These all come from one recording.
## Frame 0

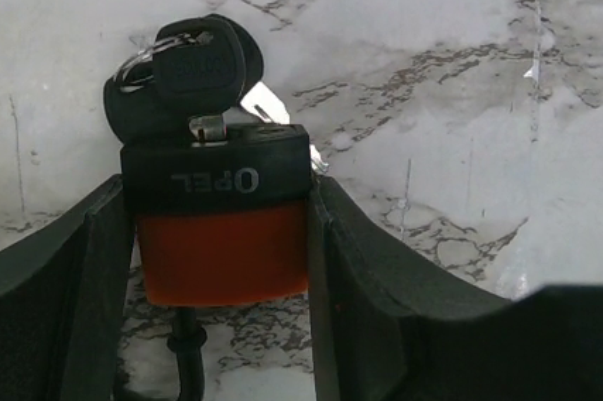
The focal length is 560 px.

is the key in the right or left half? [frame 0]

Left

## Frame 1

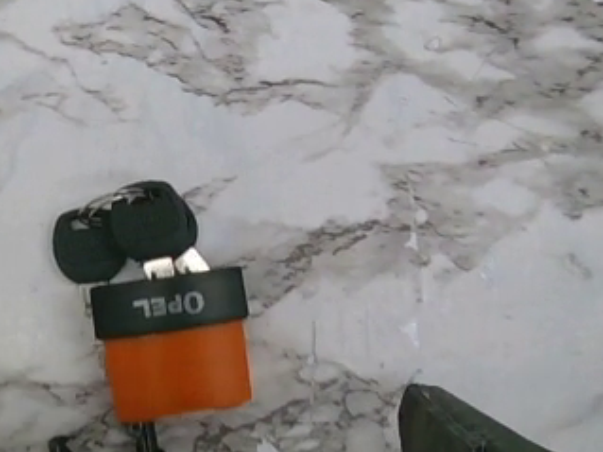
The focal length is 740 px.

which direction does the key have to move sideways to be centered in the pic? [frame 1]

Right

